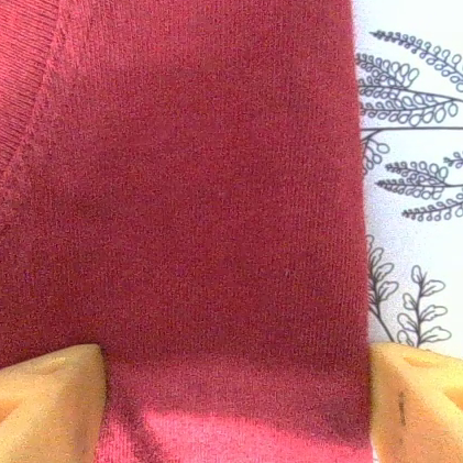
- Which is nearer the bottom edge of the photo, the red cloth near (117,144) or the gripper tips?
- The gripper tips.
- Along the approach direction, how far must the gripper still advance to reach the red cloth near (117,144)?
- About 1.9 centimeters.
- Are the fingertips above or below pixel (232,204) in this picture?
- Below.
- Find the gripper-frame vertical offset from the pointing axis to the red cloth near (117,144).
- Up by 4.3 centimeters.
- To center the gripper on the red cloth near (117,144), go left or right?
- Left.
